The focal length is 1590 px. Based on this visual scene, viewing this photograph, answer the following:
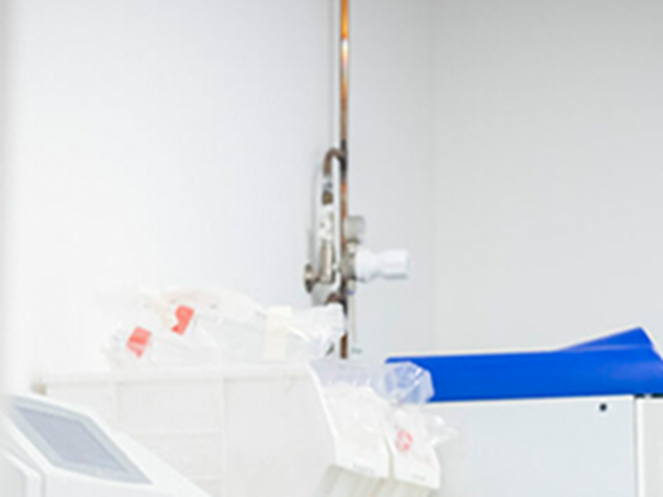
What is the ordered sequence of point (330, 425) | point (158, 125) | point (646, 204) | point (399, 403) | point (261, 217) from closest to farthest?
point (330, 425), point (399, 403), point (158, 125), point (261, 217), point (646, 204)

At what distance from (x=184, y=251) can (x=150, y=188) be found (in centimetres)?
13

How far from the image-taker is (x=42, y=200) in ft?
5.57

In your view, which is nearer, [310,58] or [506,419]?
[506,419]

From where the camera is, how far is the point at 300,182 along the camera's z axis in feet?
8.34

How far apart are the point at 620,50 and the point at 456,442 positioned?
170 centimetres

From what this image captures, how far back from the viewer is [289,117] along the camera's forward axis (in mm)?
2498

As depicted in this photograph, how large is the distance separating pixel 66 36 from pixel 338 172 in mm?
910

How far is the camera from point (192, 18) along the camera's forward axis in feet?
6.99

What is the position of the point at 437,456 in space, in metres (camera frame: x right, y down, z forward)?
(0.11, 0.22, 1.70)

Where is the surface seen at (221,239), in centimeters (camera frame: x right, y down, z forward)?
(-15, -1, 221)

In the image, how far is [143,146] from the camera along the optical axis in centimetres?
195

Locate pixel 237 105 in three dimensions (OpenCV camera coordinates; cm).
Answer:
(-13, -20, 228)

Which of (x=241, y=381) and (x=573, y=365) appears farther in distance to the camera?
(x=573, y=365)

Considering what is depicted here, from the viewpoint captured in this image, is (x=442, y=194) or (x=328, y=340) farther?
(x=442, y=194)

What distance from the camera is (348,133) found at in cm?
274

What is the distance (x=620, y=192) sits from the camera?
3.20 metres

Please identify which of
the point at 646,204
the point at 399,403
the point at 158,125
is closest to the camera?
the point at 399,403

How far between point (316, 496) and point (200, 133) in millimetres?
847

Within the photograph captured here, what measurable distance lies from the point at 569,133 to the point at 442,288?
42 cm

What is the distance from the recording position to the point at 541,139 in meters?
3.28

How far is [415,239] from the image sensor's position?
3175 mm

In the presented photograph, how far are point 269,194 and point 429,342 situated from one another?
97 cm
